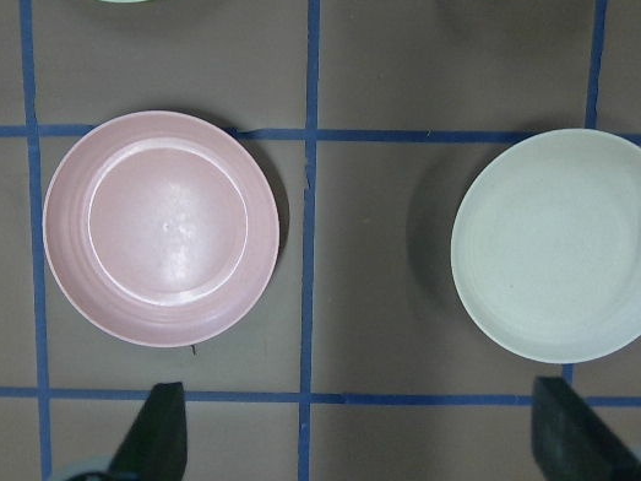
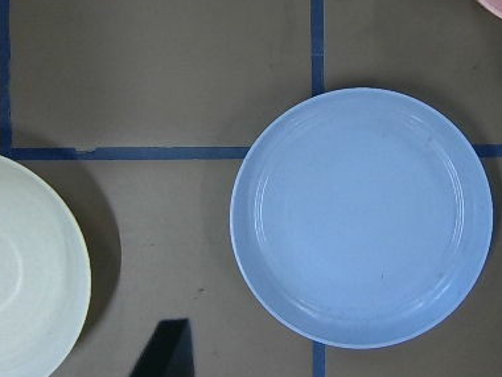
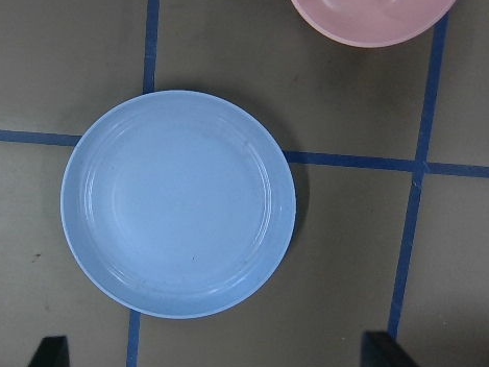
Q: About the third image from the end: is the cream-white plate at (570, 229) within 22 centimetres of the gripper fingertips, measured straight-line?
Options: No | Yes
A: No
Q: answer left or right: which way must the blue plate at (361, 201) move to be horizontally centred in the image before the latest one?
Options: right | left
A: left
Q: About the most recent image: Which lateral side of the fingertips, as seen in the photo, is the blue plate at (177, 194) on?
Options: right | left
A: left
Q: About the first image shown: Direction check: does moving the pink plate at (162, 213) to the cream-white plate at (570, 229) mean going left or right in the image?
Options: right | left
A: right
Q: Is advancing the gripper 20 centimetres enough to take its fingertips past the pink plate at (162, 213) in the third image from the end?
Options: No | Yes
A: No
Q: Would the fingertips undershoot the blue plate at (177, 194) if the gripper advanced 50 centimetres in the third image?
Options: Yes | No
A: No
